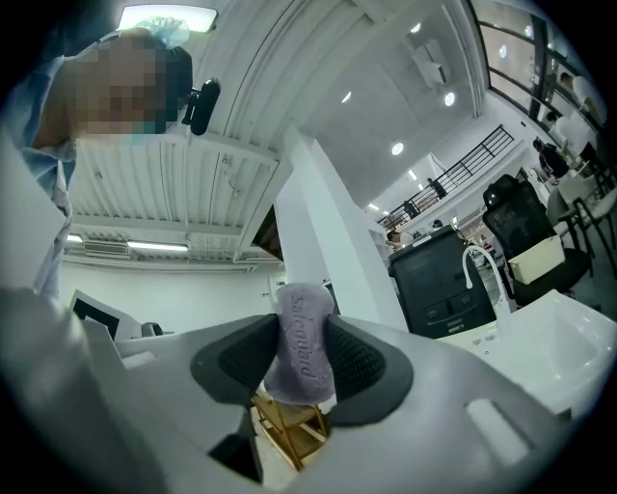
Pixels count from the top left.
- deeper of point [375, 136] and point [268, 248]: Point [375, 136]
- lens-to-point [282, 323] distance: 0.10 metres
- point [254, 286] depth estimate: 3.85 metres
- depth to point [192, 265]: 2.93 metres
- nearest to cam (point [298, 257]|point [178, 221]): Point [298, 257]
